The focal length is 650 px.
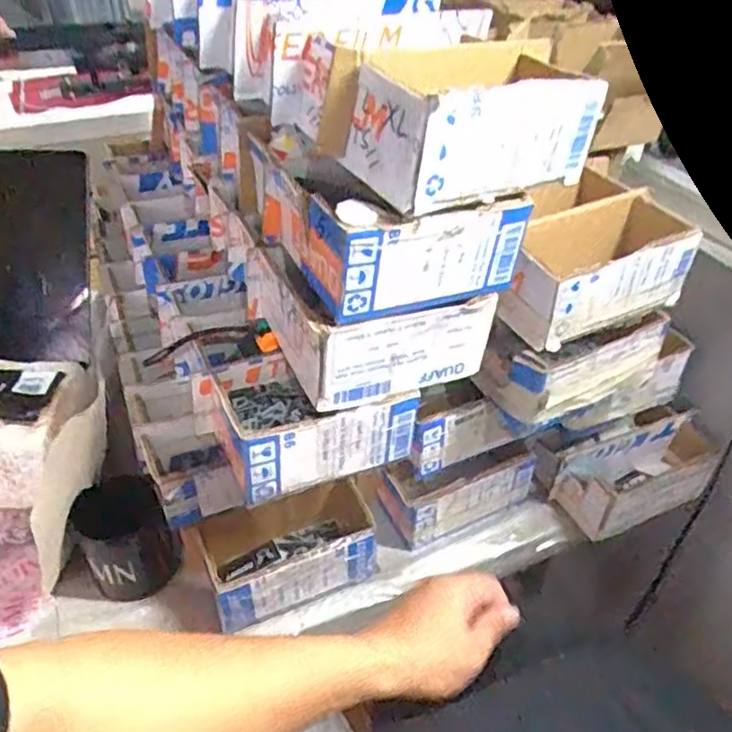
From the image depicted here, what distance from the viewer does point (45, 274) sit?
124.3cm

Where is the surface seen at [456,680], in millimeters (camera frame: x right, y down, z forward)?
(62, 215, 449)

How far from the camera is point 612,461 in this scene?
0.74m

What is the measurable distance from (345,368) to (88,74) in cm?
133.8

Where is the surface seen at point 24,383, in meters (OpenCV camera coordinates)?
(-0.368, 0.019, 0.706)

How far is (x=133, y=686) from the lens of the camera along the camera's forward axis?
333 millimetres

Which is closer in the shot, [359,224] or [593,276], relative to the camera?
[359,224]

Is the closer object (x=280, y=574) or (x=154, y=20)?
(x=280, y=574)

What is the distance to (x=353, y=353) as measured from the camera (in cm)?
48.4

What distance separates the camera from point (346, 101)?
1.414ft

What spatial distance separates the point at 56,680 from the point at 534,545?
1.675 ft

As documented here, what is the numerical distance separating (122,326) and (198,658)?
1.534 ft

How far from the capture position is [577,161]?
470 millimetres

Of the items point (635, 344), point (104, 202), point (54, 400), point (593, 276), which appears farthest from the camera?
point (104, 202)

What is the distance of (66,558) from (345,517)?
0.28 metres

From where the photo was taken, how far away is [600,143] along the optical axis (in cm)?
67.3

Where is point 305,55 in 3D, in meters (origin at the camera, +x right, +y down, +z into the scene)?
(-0.044, -0.228, 0.480)

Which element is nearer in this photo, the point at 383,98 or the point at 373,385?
the point at 383,98

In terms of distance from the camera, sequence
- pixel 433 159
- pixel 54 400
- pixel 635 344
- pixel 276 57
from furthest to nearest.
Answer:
1. pixel 54 400
2. pixel 635 344
3. pixel 276 57
4. pixel 433 159

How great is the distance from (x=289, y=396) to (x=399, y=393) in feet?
0.31

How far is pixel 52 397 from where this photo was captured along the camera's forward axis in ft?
2.27

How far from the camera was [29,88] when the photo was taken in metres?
1.61

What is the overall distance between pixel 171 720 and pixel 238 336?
1.113 ft
